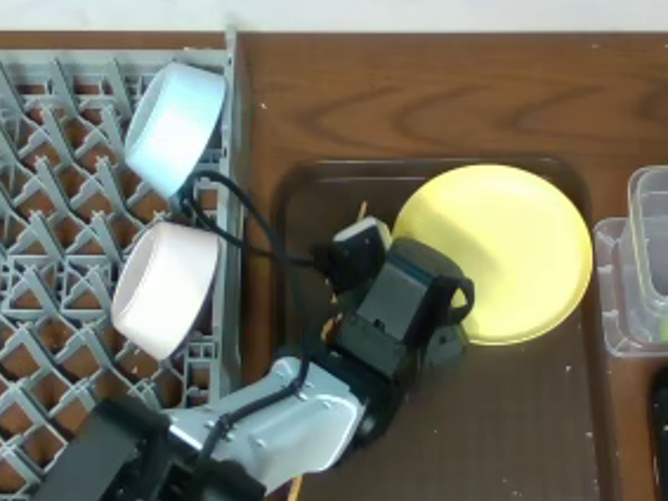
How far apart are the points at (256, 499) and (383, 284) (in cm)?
26.5
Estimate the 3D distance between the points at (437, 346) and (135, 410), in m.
0.382
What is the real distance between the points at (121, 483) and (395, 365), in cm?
25.2
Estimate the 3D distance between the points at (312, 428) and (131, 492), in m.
0.122
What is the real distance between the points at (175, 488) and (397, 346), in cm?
24.7
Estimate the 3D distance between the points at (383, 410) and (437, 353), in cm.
16.4
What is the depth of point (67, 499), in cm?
51.1
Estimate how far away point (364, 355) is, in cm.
74.7
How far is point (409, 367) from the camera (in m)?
0.793
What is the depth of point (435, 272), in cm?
73.1
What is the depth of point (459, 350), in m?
0.855
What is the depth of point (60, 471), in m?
0.514
